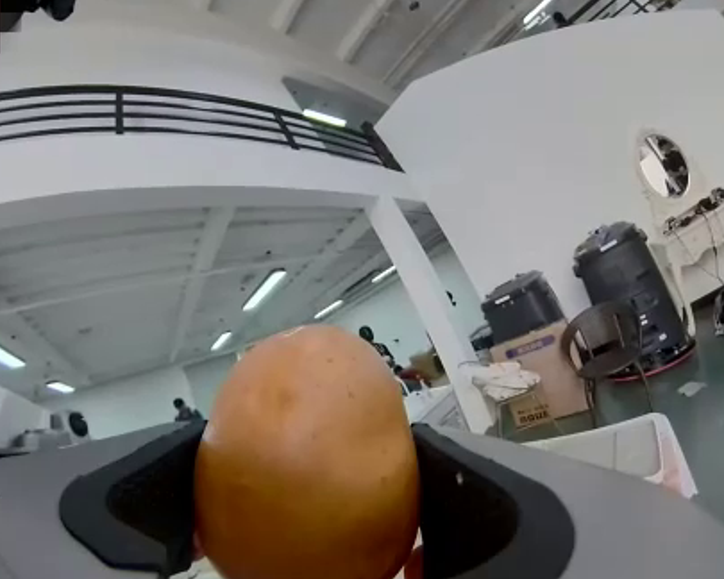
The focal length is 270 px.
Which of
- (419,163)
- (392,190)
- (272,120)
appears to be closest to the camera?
(272,120)

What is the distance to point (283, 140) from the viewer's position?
223.4cm

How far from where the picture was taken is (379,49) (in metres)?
4.523

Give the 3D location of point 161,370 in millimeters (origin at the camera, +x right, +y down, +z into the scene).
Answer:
(-4100, 1742, 4462)

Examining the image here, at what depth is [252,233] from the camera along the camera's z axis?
2411mm

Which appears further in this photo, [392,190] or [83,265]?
[392,190]

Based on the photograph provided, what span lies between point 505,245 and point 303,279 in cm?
288.5

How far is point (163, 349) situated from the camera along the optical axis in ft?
12.766

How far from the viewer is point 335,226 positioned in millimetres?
3210

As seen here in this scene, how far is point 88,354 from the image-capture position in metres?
2.555

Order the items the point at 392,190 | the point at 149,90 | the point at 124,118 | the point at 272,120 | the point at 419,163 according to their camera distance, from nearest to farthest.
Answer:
1. the point at 124,118
2. the point at 149,90
3. the point at 272,120
4. the point at 392,190
5. the point at 419,163

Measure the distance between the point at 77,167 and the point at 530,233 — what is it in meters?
3.420

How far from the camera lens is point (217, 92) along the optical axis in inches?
79.25

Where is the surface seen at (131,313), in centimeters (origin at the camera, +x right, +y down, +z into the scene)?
(-266.4, 28.3, 240.4)

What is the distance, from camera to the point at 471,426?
2.242 metres

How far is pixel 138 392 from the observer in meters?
3.996

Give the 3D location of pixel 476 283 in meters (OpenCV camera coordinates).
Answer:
(1.235, -0.068, 2.919)

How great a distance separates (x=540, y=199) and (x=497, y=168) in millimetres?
508

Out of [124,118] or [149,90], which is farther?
[149,90]

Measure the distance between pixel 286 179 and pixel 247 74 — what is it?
82.61 inches

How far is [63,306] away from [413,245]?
344.9cm

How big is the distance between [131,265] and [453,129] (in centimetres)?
347.9

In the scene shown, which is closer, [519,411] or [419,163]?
[519,411]
